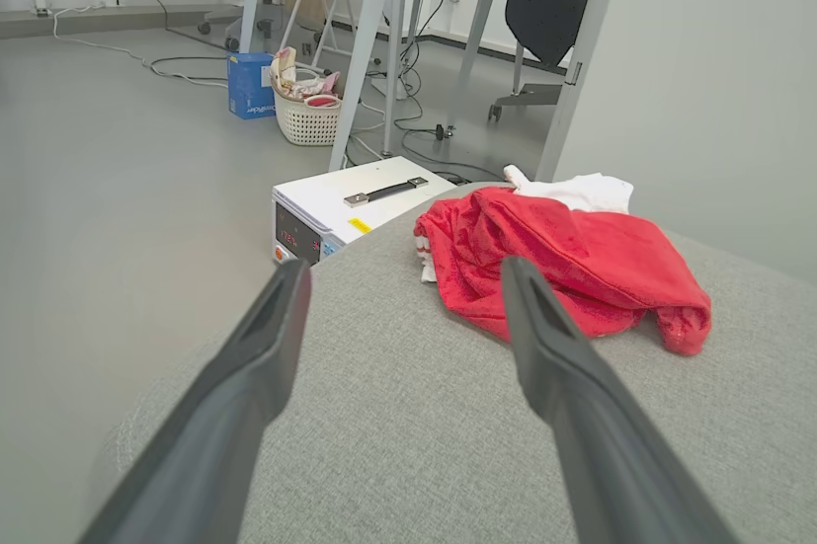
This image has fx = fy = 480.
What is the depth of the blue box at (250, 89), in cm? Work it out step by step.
Physical size ≈ 20.5 cm
Opposite edges: (248, 53), (252, 117)
Size in the image = √((252 - 248)² + (117 - 53)²) = 64 px
Distance from the camera = focal length · physical size / size in the image = 480 · 20.5 / 64 = 153.8 cm
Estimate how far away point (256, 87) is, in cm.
159.6
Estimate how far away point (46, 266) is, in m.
0.912
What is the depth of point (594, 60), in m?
0.705
